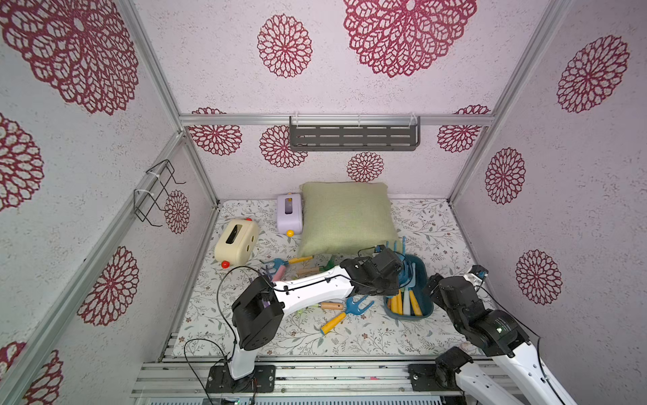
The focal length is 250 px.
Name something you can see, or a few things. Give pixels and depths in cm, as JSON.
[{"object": "lilac tissue box", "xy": [289, 205], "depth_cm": 108.5}, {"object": "cream tissue box", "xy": [237, 243], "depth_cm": 95.9}, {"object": "metal base rail", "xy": [375, 380], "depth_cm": 76.3}]
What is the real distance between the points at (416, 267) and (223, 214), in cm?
88.8
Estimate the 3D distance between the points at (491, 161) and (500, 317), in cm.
75.3
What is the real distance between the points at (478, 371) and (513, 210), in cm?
57.6
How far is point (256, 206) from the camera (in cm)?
122.4
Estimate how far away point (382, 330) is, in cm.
84.9
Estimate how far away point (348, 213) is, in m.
1.006
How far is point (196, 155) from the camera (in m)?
1.055
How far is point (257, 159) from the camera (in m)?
1.103
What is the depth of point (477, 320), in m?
0.502
